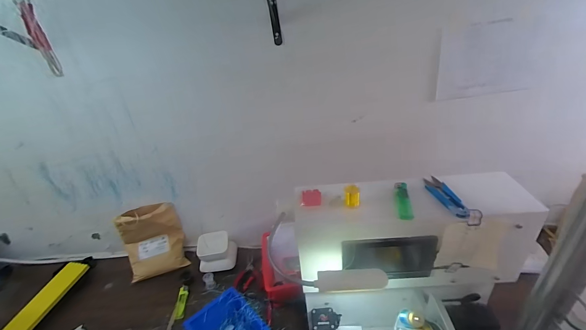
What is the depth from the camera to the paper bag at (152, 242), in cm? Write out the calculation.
Opposite edges: (142, 206), (162, 274)
Physical size parallel to the image plane ≈ 19.1 cm
Size in pixels = sqrt((162 - 142)^2 + (274 - 206)^2) = 71 px
Focal length ≈ 290 px
Depth = focal length * physical size / size in pixels = 290 * 19.1 / 71 = 78.0 cm
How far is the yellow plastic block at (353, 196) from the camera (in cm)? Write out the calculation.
Opposite edges: (351, 184), (352, 207)
Physical size parallel to the image plane ≈ 3.6 cm
Size in pixels = sqrt((352 - 351)^2 + (207 - 184)^2) = 23 px
Depth = focal length * physical size / size in pixels = 290 * 3.6 / 23 = 45.4 cm
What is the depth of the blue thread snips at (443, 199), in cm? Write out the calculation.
Opposite edges: (424, 178), (467, 218)
Physical size parallel to the image plane ≈ 8.9 cm
Size in pixels = sqrt((467 - 424)^2 + (218 - 178)^2) = 59 px
Depth = focal length * physical size / size in pixels = 290 * 8.9 / 59 = 43.7 cm
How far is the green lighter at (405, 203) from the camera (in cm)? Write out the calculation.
Opposite edges: (400, 182), (406, 220)
Physical size parallel to the image plane ≈ 5.8 cm
Size in pixels = sqrt((406 - 400)^2 + (220 - 182)^2) = 38 px
Depth = focal length * physical size / size in pixels = 290 * 5.8 / 38 = 44.3 cm
